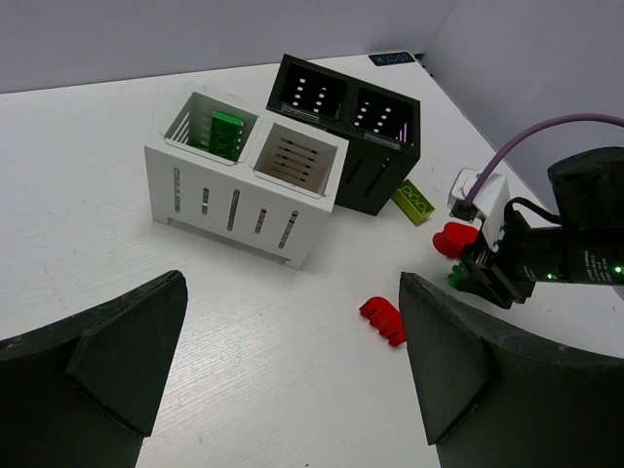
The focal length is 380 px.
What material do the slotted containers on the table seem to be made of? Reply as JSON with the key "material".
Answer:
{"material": "plastic"}
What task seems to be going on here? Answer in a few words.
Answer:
Sorting toy bricks into bins
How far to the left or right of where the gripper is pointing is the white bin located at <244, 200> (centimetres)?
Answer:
left 5.8 cm
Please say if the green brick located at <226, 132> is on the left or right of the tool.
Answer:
left
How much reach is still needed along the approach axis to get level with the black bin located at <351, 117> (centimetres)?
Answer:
31.5 cm
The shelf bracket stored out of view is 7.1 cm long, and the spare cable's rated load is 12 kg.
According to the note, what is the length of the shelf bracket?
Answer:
The shelf bracket is 7.1 cm long.
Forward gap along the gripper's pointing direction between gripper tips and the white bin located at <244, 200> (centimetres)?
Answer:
19.4 cm
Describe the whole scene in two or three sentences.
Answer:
A white tabletop holds white and black slotted bins standing next to each other, with a green brick inside one of the white compartments. Red, green and yellow-green bricks lie on the table, and another robot arm with a purple cable reaches in from the right. Two dark gripper fingers show at the bottom of the view.
